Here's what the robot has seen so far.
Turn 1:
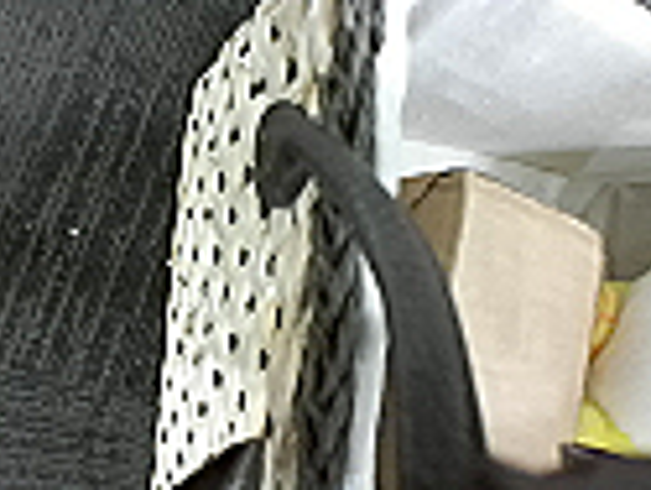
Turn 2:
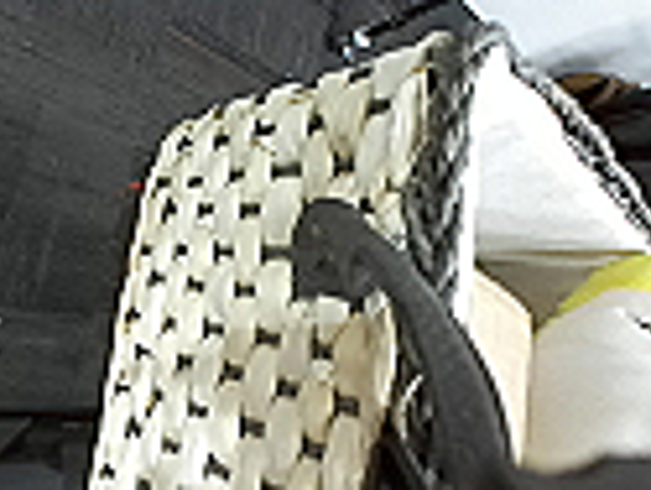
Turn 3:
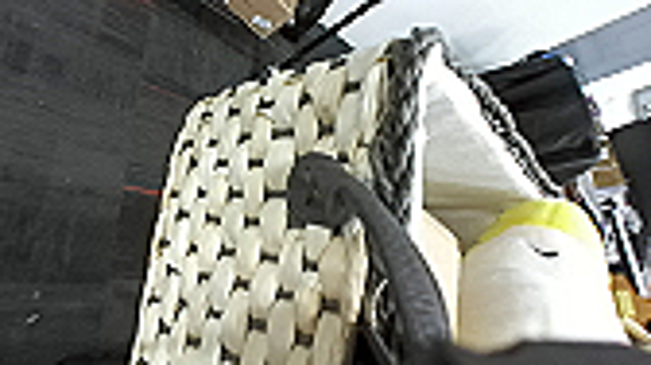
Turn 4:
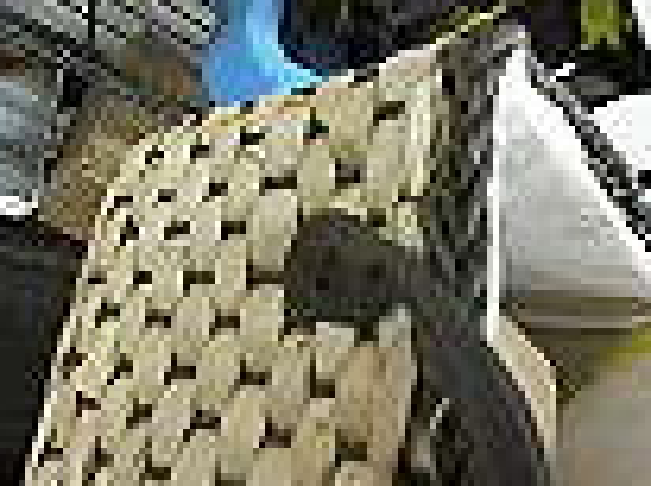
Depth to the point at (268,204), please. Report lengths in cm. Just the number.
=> 18.1
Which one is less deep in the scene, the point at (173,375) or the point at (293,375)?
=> point at (293,375)
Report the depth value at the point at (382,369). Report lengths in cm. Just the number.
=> 13.3
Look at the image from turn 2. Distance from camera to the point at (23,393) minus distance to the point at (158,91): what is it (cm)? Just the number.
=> -18.9
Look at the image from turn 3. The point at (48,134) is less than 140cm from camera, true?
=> yes
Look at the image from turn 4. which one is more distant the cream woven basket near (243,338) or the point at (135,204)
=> point at (135,204)
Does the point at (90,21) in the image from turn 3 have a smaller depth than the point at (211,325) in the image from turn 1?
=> no
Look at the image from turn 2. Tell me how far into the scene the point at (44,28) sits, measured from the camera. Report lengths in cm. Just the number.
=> 76.4
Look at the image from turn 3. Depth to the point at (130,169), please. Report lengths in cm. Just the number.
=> 89.7
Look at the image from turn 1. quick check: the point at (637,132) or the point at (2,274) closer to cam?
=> point at (2,274)
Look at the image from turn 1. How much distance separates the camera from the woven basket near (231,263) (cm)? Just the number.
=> 17.2
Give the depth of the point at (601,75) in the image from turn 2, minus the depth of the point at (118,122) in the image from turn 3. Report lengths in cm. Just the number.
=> 75.9
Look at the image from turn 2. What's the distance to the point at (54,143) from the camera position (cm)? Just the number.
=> 76.5
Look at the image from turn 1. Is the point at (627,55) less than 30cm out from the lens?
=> yes
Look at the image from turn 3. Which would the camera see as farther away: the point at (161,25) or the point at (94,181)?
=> point at (161,25)
